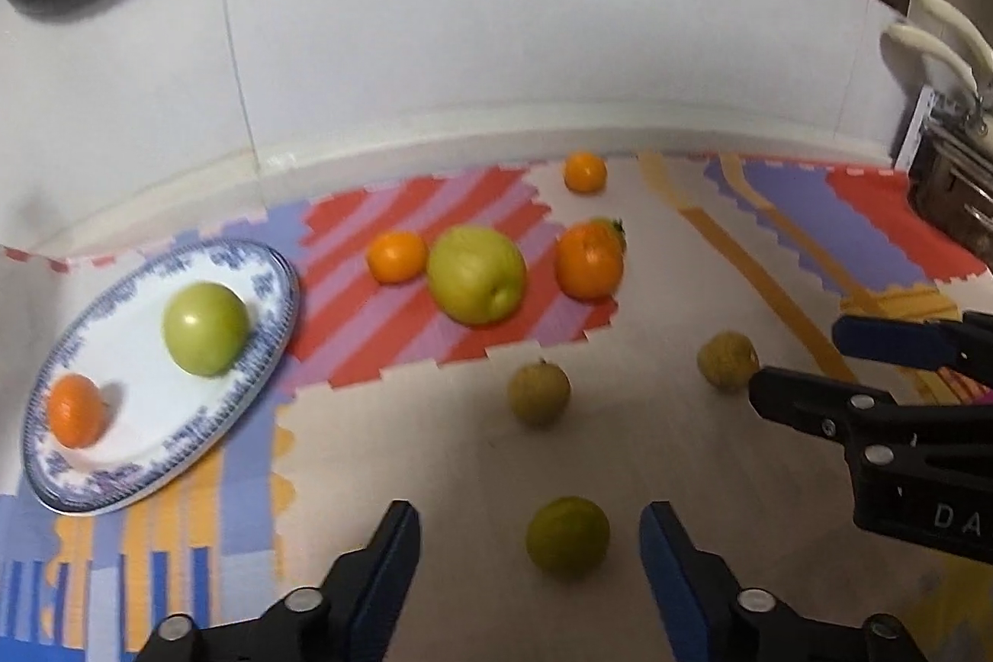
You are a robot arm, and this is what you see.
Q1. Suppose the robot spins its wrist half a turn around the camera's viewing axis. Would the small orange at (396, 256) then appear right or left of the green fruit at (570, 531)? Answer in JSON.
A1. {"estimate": "right"}

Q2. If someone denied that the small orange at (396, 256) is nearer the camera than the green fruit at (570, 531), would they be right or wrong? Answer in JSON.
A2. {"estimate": "right"}

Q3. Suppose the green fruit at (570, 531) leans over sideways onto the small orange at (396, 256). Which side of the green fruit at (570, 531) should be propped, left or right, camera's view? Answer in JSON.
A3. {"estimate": "left"}

